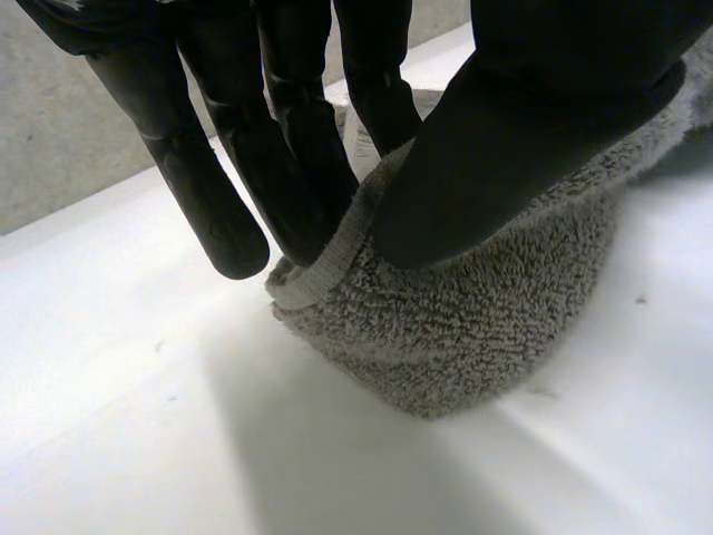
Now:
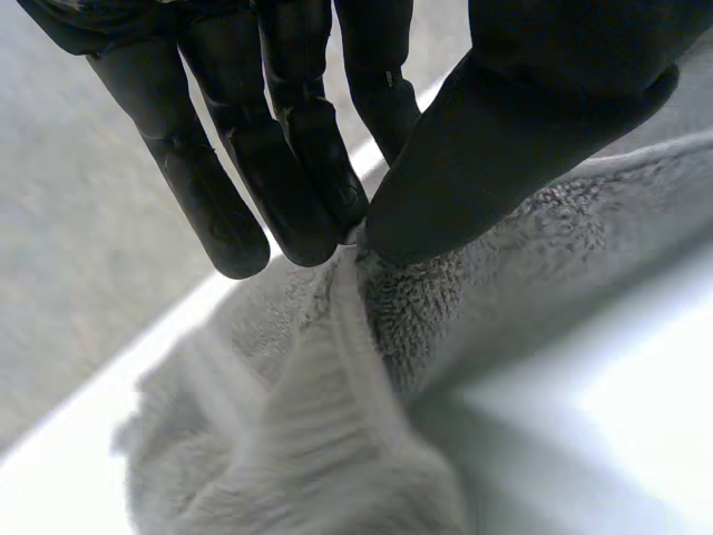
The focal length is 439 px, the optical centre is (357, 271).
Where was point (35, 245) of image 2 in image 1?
out of view
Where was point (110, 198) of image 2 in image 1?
[27, 67]
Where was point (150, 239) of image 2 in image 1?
[65, 119]
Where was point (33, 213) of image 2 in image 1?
out of view
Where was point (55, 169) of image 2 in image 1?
out of view
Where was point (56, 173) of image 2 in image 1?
out of view
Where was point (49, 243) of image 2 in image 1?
out of view
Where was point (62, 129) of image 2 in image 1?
out of view
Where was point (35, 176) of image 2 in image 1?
out of view
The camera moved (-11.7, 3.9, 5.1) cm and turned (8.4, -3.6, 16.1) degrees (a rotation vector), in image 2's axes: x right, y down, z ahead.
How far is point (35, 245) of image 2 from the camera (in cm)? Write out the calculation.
Same point in image 1: out of view, so can't triangulate
Estimated depth: about 52.7 cm
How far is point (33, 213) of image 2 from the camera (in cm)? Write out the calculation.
Same point in image 1: out of view, so can't triangulate
Estimated depth: about 52.4 cm
